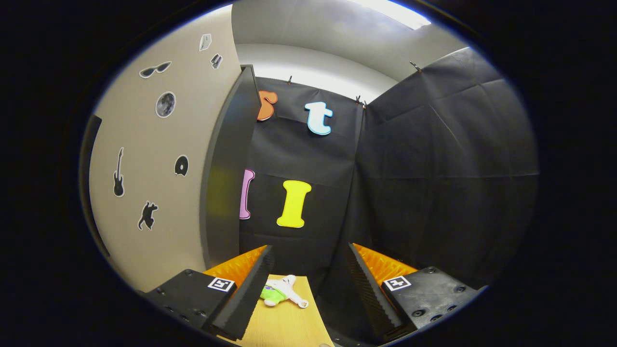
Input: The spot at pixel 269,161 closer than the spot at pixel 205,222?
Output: No.
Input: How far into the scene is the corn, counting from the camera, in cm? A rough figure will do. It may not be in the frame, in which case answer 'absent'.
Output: absent
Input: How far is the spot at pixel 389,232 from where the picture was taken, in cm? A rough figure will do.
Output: 60
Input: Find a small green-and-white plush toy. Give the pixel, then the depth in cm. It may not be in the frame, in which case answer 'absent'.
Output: 282,293, 39cm
